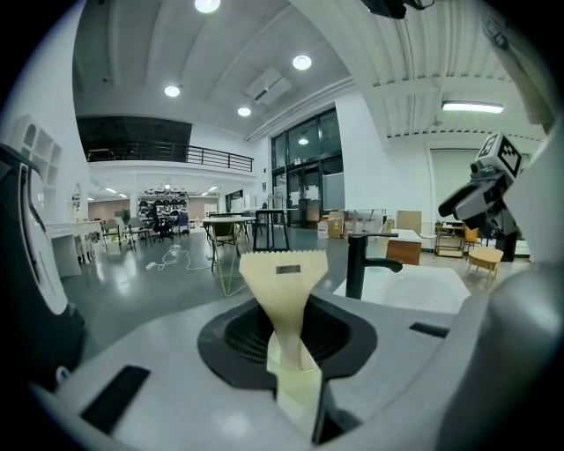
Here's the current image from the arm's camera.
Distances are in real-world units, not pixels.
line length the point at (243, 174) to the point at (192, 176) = 2.47 meters
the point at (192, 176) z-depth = 4.83 meters
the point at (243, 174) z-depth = 6.41 meters
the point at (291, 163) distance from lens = 5.49 meters
